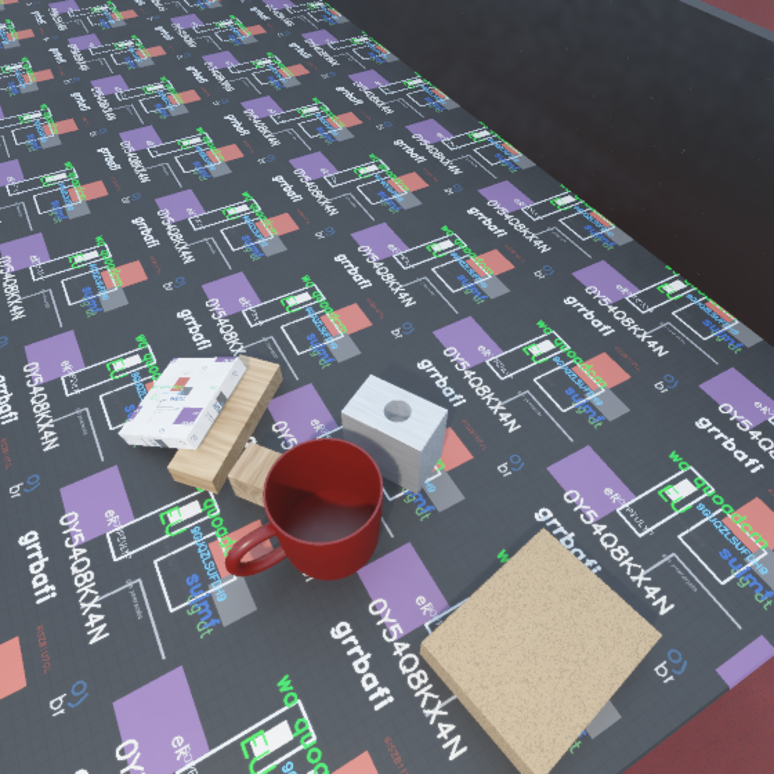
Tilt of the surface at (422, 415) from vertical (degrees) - 90 deg
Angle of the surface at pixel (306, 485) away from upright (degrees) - 4 deg
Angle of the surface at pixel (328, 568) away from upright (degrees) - 4 deg
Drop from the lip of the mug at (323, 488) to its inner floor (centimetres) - 7 cm
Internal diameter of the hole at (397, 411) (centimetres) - 2 cm
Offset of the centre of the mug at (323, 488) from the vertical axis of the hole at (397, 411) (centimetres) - 9 cm
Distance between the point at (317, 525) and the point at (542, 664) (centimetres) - 19 cm
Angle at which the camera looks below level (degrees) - 52 deg
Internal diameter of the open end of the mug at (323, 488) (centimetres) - 8 cm
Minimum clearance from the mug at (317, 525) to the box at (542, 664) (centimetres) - 7 cm
